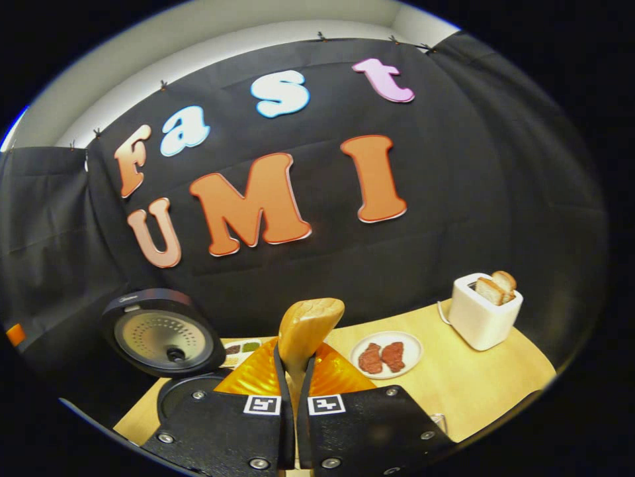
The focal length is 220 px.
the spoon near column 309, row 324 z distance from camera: 10 cm
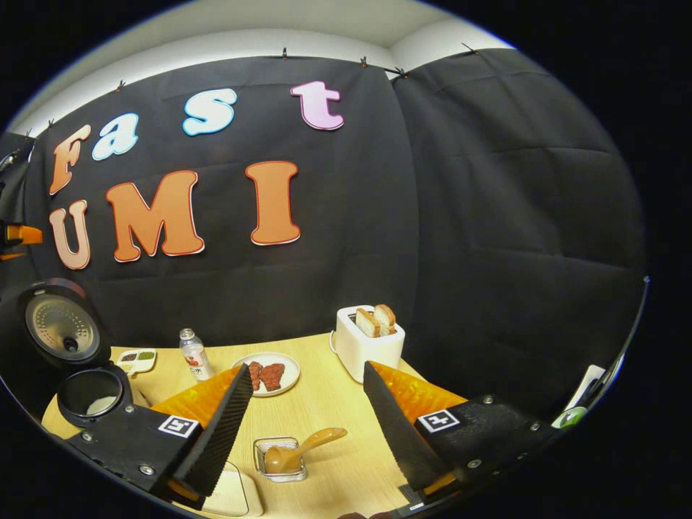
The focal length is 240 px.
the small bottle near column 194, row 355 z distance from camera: 44 cm
